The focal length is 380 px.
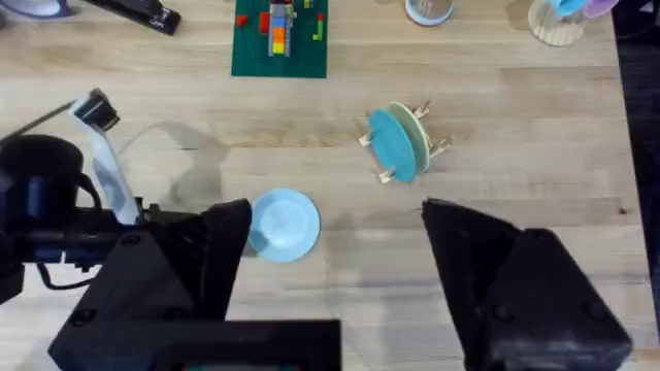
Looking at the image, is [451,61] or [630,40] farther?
[630,40]

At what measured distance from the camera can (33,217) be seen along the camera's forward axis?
328mm

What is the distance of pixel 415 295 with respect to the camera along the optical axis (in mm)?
583

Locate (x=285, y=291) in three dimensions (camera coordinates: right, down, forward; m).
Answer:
(-0.076, 0.172, 0.582)

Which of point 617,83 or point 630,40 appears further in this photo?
point 630,40

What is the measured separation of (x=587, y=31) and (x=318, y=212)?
1.851 ft

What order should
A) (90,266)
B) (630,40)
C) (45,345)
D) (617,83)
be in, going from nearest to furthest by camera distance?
(90,266) → (45,345) → (617,83) → (630,40)

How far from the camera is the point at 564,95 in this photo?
63.7 centimetres

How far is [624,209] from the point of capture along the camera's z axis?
23.96 inches

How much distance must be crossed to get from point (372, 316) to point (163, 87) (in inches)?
19.93

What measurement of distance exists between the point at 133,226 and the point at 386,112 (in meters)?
0.337

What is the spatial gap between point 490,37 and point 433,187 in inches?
11.16

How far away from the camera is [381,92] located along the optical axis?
2.079 ft

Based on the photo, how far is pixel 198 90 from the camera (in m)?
0.631

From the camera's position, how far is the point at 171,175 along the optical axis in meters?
0.608

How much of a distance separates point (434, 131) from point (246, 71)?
0.330 meters

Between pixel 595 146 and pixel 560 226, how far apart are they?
0.149m

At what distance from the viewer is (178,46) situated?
2.110 feet

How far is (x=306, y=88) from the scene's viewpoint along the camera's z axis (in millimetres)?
634

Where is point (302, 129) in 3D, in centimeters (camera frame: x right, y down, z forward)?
(-5.2, -8.4, 62.3)

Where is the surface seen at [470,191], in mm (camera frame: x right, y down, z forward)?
(220, 18, 609)

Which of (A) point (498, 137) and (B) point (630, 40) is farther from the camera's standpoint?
(B) point (630, 40)

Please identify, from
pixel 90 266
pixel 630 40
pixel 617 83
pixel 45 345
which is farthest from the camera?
pixel 630 40
